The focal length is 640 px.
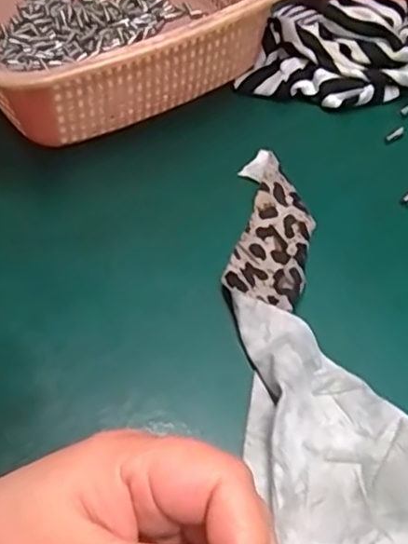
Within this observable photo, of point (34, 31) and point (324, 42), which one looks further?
point (34, 31)

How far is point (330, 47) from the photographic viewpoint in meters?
0.421

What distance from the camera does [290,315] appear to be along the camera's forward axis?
1.000 ft

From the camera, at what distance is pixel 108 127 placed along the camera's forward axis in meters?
0.387

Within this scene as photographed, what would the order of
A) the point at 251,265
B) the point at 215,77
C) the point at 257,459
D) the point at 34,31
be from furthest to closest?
1. the point at 34,31
2. the point at 215,77
3. the point at 251,265
4. the point at 257,459

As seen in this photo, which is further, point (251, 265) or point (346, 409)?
point (251, 265)

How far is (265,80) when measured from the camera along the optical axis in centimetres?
42.2

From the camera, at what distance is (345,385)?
29.3cm

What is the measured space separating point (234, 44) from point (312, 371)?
0.215 m

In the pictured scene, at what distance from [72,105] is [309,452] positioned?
0.226 meters

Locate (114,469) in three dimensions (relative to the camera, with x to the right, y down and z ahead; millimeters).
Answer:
(-28, 61, 201)

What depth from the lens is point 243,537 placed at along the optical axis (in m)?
0.184

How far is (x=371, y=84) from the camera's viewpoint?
1.360 ft

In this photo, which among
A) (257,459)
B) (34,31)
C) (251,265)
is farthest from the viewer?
(34,31)

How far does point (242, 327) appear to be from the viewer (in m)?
0.304

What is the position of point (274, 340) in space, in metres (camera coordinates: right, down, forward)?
(0.032, 0.031, 0.297)

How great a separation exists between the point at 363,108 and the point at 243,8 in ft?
0.366

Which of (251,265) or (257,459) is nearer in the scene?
(257,459)

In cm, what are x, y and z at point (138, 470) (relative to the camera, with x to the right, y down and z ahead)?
(-2.1, 6.1, 19.9)

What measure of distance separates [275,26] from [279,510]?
321 mm

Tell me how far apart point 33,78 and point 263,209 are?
14.2cm

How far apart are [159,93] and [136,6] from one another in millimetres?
150

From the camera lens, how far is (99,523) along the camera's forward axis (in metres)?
0.194
